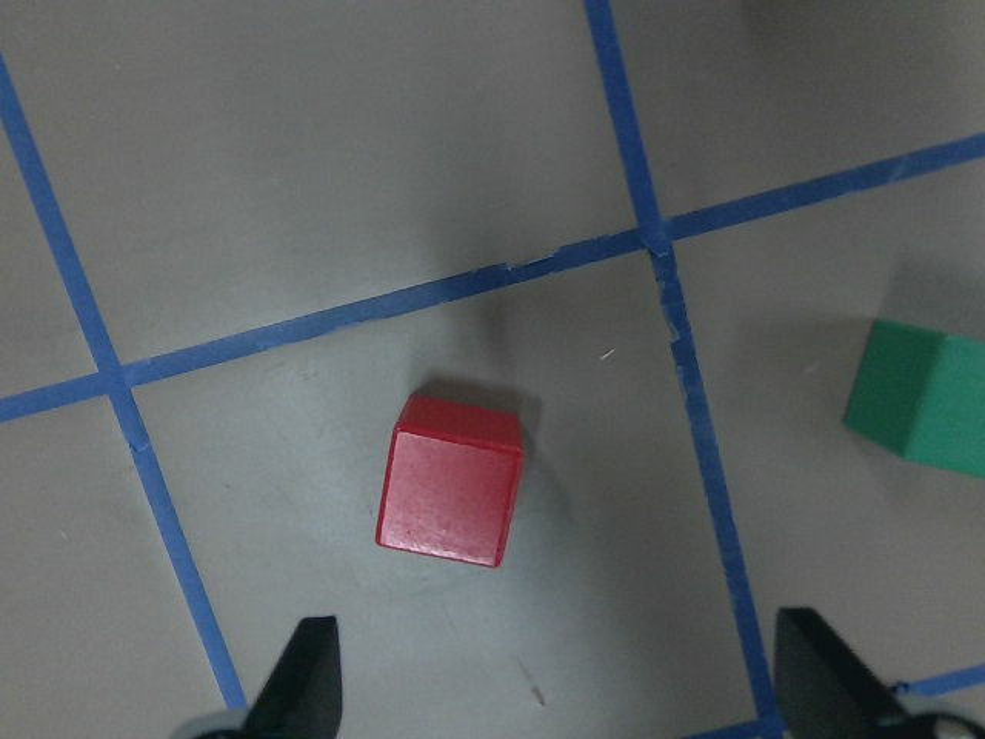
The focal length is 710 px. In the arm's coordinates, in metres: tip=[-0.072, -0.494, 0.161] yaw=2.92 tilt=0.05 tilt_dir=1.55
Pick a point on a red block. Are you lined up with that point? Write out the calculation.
Red block: at (456, 454)
Spot straight below the gripper: (523, 446)
Error right in the image ~ -0.026 m
Error up in the image ~ 0.013 m
Image right, in the arm's axes = (cos(yaw), sin(yaw)) = (cos(2.92), sin(2.92)) = (-0.976, 0.220)
Image up, in the arm's axes = (-sin(yaw), cos(yaw)) = (-0.220, -0.976)
Move = error right * image right + error up * image up = -0.026 * (-0.976, 0.220) + 0.013 * (-0.220, -0.976) = (0.023, -0.018) m
Target = tip + move = (-0.072, -0.494) + (0.023, -0.018) = (-0.049, -0.512) m
Length of the move = sqrt(0.023**2 + (-0.018)**2) = 0.029 m
Lined up (within 0.02 m)? 0.029 >= 0.02, so no
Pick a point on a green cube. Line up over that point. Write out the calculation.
Green cube: at (918, 396)
Spot straight below the gripper: (523, 446)
Error right in the image ~ 0.144 m
Error up in the image ~ 0.029 m
Image right, in the arm's axes = (cos(yaw), sin(yaw)) = (cos(2.92), sin(2.92)) = (-0.976, 0.220)
Image up, in the arm's axes = (-sin(yaw), cos(yaw)) = (-0.220, -0.976)
Move = error right * image right + error up * image up = 0.144 * (-0.976, 0.220) + 0.029 * (-0.220, -0.976) = (-0.147, 0.003) m
Target = tip + move = (-0.072, -0.494) + (-0.147, 0.003) = (-0.219, -0.491) m
Length of the move = sqrt((-0.147)**2 + 0.003**2) = 0.147 m
Lined up to begin with (within 0.02 m)? 0.147 >= 0.02, so no
